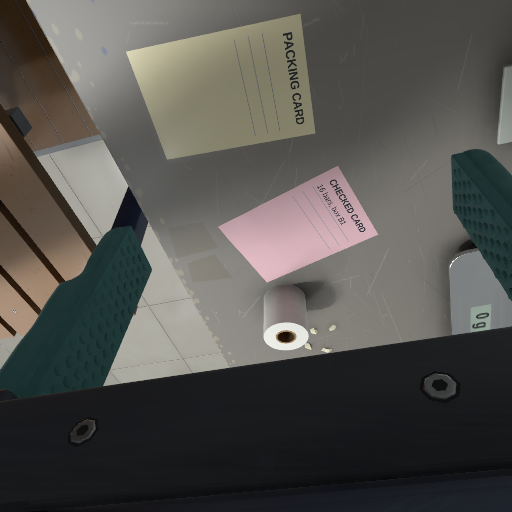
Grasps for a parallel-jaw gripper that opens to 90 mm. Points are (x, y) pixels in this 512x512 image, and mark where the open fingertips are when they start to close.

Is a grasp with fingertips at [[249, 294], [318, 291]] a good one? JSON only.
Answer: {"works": false, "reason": "slips"}

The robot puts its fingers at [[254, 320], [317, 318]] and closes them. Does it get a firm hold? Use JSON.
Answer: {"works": true}

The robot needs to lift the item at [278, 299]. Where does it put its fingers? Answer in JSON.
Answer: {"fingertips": [[255, 317], [316, 315]]}

